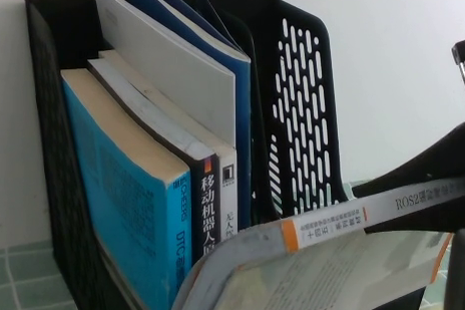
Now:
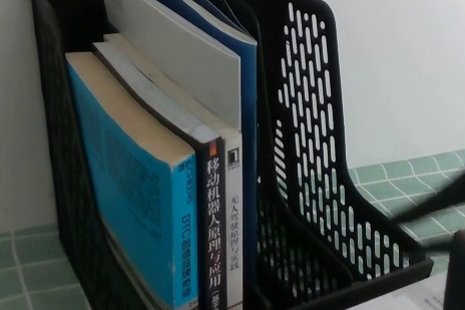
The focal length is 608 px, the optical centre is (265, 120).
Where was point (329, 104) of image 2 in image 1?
[323, 120]
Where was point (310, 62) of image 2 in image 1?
[304, 78]
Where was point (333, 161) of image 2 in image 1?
[327, 175]
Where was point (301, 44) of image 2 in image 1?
[295, 60]
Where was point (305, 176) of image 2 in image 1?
[299, 191]
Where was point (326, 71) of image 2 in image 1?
[320, 87]
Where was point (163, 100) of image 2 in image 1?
[158, 117]
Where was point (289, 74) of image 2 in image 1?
[283, 89]
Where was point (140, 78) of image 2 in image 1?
[135, 95]
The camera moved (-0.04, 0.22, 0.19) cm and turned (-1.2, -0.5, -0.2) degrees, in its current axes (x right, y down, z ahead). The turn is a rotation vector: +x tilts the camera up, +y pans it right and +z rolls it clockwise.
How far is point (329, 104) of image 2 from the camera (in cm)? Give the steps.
Match in image 1: (323, 120)
Lens distortion: small
Without the rotation = (323, 120) rotated by (1.2, 0.5, 0.2) degrees = (328, 107)
Shift in y = 107 - 104 = 3 px, too small to triangulate
Depth ≈ 59.7 cm
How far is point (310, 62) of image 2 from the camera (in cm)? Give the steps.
Match in image 1: (304, 78)
Lens distortion: small
Without the rotation = (304, 78) rotated by (1.2, 0.5, 0.2) degrees = (310, 65)
Shift in y = 65 - 62 = 3 px, too small to triangulate
Depth ≈ 60.7 cm
